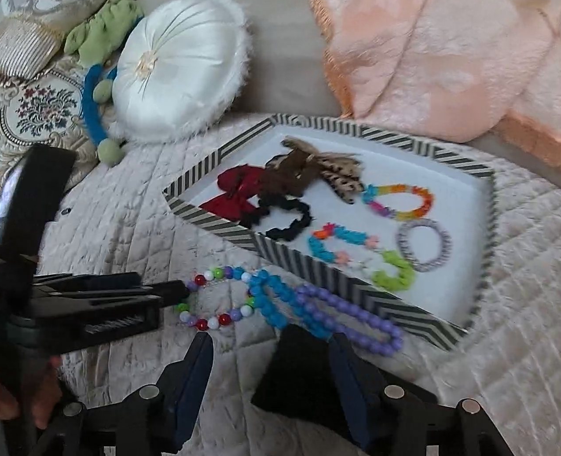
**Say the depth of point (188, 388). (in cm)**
7.4

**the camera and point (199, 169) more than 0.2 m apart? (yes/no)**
yes

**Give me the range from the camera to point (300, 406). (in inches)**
5.1

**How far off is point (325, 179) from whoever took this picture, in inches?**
12.4

